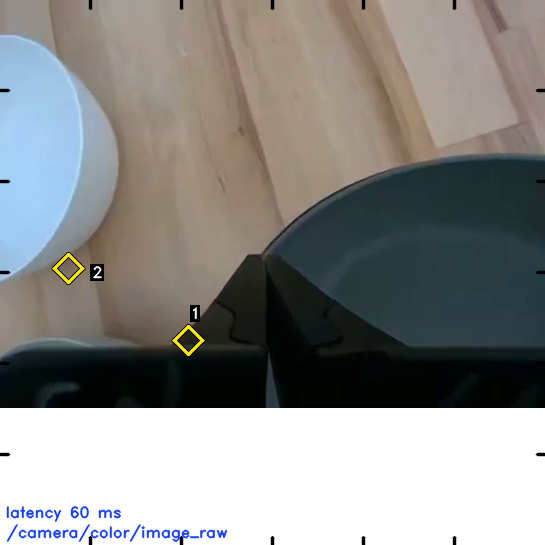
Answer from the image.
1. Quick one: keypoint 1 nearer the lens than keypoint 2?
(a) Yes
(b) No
a
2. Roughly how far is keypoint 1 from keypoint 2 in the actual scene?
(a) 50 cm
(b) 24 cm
b
